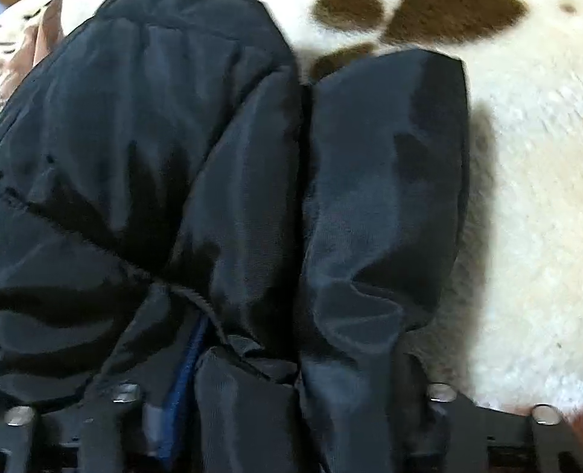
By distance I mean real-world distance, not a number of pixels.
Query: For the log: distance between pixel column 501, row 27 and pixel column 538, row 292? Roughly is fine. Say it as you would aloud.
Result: Four inches
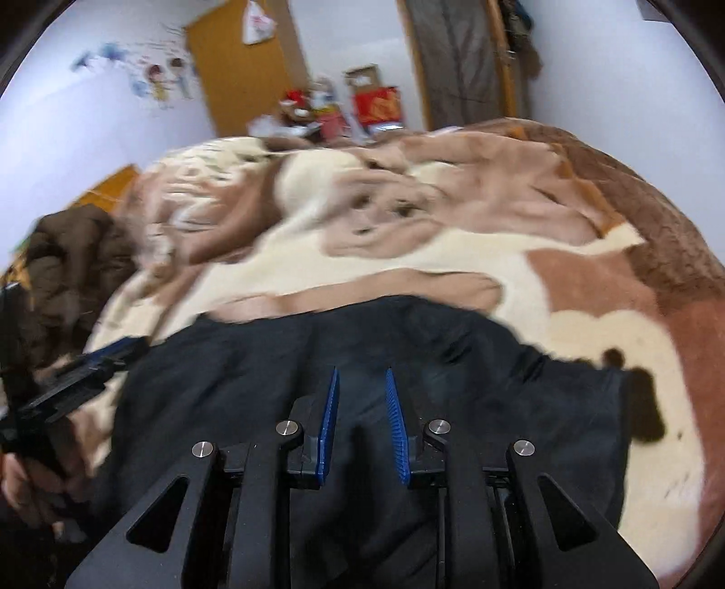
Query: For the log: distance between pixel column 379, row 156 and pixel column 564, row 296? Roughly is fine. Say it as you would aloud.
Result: Seventeen inches
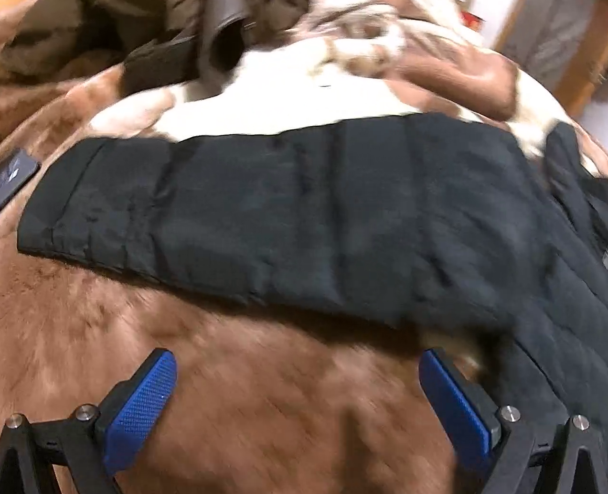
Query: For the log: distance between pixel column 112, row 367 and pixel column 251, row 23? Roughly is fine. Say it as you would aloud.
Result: Fifteen inches
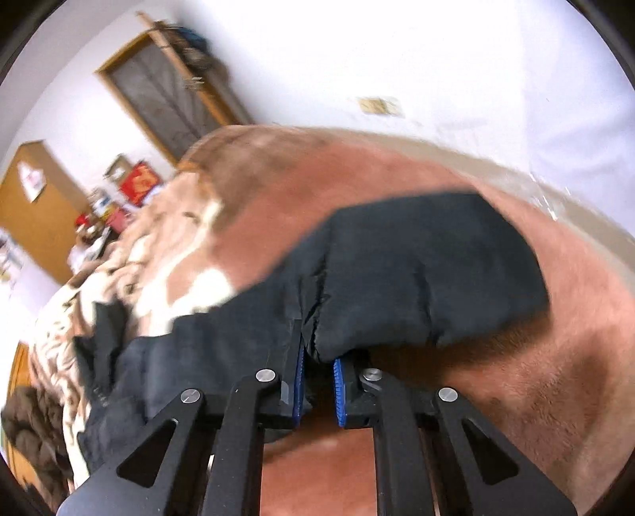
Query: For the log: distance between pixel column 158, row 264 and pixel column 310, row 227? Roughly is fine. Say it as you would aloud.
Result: Eighteen inches
